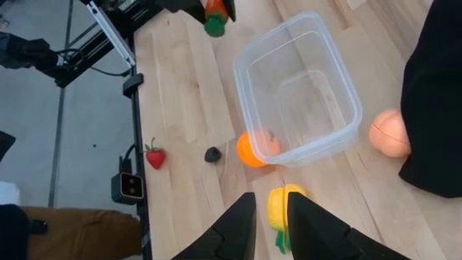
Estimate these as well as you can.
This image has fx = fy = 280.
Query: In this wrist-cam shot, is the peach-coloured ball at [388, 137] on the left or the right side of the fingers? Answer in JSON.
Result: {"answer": "right"}
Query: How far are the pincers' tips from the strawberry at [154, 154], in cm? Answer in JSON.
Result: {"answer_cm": 41.4}
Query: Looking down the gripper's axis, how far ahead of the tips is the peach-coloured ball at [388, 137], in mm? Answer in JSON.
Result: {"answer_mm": 180}
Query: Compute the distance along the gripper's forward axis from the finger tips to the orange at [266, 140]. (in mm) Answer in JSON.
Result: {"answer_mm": 235}
